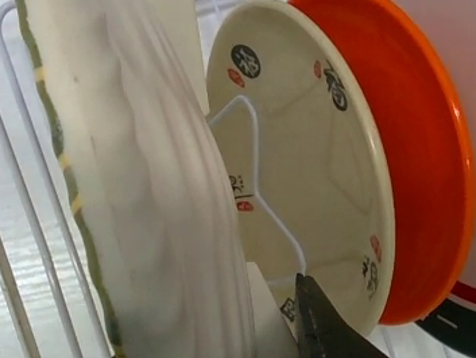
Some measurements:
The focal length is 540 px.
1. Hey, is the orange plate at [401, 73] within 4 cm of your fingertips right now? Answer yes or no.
No.
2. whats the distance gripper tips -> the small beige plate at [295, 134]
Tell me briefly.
About 8.3 cm straight-line.
